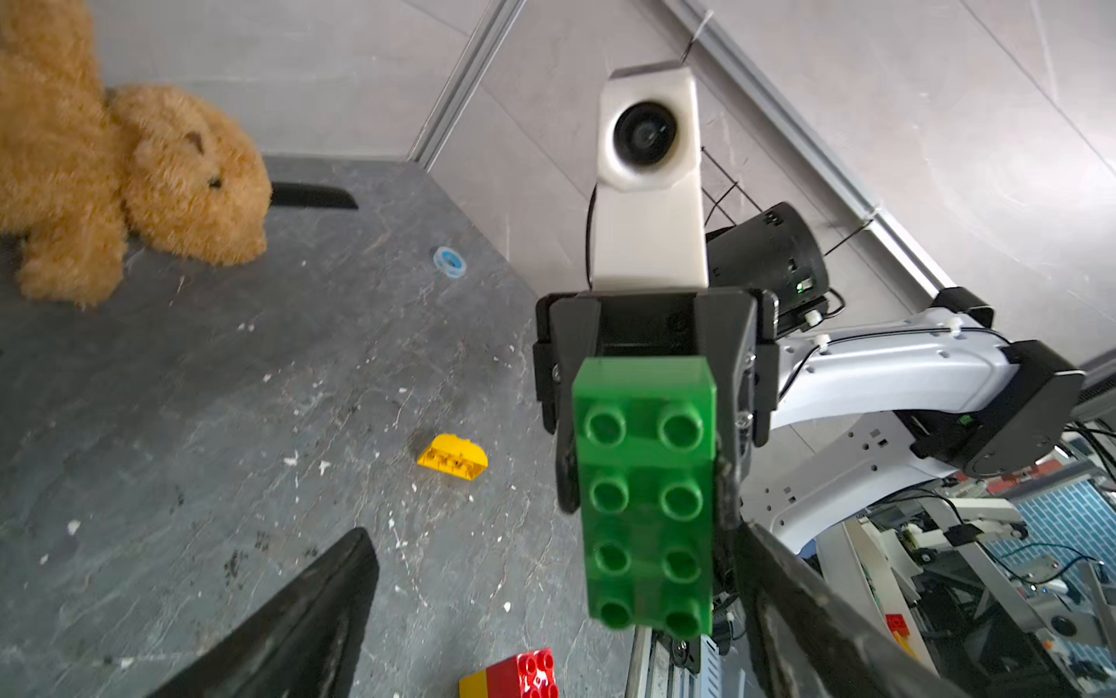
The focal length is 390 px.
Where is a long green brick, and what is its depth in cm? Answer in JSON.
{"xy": [645, 403], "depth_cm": 8.5}
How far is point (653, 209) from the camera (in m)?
0.153
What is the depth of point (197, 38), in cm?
37.9
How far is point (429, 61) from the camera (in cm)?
64.2
